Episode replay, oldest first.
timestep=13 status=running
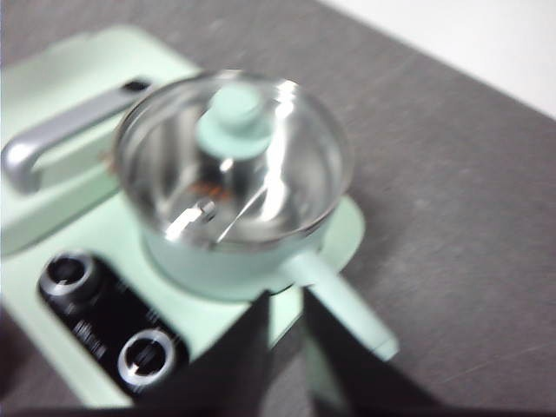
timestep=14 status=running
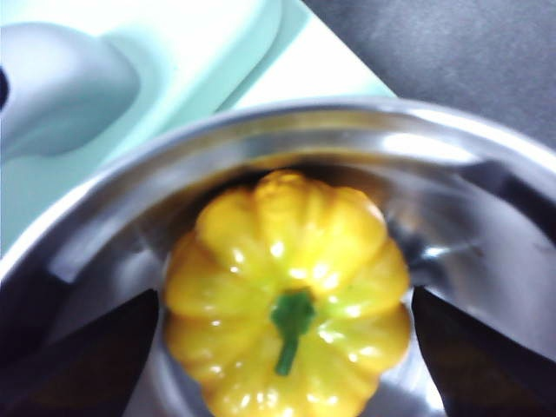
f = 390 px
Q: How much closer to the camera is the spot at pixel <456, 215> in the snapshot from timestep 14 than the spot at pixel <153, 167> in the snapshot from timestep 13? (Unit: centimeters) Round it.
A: 18 cm
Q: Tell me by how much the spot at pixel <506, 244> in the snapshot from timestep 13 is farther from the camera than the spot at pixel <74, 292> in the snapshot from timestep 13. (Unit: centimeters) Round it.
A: 16 cm
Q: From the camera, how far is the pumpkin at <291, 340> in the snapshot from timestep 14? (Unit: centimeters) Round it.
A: 10 cm
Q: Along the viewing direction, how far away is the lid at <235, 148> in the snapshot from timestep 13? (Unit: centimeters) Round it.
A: 24 cm
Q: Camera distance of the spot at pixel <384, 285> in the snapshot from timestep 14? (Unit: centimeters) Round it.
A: 10 cm
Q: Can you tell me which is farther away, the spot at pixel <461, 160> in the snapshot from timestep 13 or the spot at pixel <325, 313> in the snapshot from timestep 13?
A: the spot at pixel <461, 160> in the snapshot from timestep 13
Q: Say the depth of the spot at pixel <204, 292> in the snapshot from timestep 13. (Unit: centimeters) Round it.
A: 29 cm
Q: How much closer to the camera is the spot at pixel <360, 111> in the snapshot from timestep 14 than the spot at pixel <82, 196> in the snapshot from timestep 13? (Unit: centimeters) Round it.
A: 23 cm
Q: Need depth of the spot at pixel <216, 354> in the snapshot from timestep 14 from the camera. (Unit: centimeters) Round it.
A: 10 cm
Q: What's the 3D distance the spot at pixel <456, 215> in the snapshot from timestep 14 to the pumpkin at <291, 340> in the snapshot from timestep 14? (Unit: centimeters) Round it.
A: 6 cm
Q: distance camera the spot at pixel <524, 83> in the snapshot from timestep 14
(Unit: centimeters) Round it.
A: 20 cm
